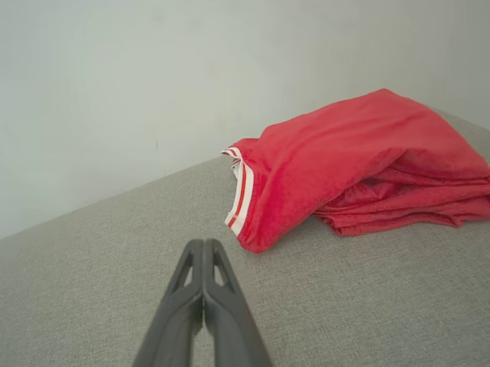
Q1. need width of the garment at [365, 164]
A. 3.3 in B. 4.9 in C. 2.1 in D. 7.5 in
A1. D. 7.5 in

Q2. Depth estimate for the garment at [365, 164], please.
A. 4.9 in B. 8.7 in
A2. B. 8.7 in

